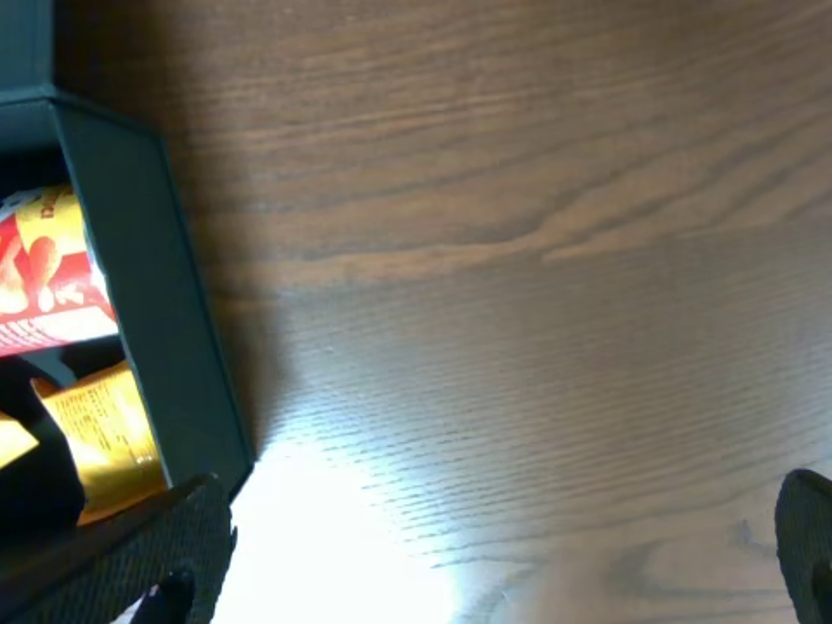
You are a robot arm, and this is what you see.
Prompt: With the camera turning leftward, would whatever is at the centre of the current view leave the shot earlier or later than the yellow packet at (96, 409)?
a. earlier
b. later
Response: a.

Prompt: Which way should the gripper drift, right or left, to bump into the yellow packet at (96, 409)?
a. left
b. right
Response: a.

